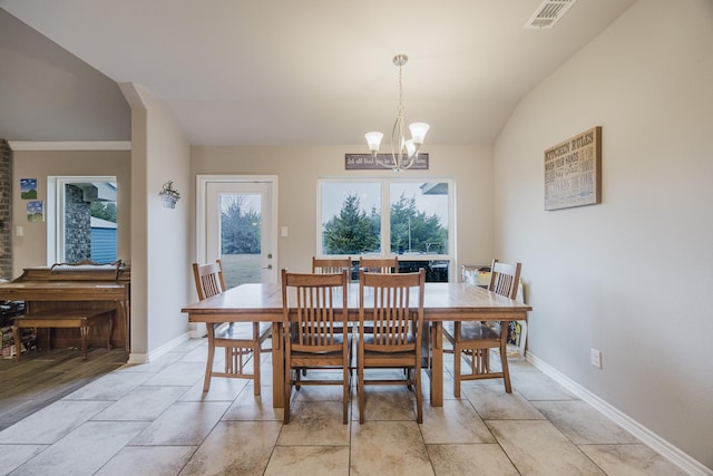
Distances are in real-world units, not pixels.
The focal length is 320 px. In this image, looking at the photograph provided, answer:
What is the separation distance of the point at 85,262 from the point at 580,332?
494 cm

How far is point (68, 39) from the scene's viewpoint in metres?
2.40

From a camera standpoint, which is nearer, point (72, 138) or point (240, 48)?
point (240, 48)

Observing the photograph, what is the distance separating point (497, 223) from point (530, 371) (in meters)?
1.73

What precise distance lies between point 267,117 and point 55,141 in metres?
2.98

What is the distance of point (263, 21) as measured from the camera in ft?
7.32

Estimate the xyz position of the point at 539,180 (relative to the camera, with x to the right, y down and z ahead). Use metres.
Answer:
(1.73, -0.55, 3.00)

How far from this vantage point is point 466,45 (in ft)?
8.05

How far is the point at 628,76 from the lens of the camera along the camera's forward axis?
204cm

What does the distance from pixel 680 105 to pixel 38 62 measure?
5.31 metres

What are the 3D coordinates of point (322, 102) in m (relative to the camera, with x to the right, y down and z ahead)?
(-0.36, -1.46, 3.40)

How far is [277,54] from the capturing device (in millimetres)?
2596

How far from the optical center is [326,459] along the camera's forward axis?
5.66ft

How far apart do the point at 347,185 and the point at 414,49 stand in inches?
74.4

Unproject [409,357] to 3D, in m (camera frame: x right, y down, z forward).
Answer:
(0.35, 0.79, 2.11)

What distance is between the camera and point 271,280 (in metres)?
3.97

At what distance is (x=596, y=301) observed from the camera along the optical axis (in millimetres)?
2314

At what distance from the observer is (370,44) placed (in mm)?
2438

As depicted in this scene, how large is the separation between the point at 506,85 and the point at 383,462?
326 centimetres

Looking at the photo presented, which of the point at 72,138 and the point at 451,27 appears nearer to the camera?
the point at 451,27

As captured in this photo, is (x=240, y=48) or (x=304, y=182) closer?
(x=240, y=48)

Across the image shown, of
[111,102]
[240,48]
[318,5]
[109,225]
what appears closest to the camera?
[318,5]

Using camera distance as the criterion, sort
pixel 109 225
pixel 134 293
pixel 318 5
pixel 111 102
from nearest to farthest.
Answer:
pixel 318 5, pixel 134 293, pixel 111 102, pixel 109 225
